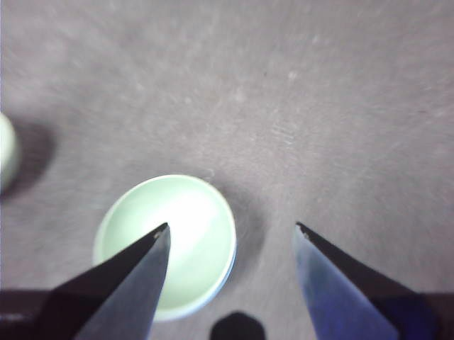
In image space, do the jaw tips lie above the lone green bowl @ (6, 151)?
No.

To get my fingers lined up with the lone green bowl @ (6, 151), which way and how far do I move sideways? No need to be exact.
Left by 26 centimetres.

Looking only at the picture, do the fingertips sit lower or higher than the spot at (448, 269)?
Higher.

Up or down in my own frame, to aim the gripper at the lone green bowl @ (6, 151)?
Down.

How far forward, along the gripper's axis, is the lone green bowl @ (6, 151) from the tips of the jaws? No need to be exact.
About 24 centimetres.

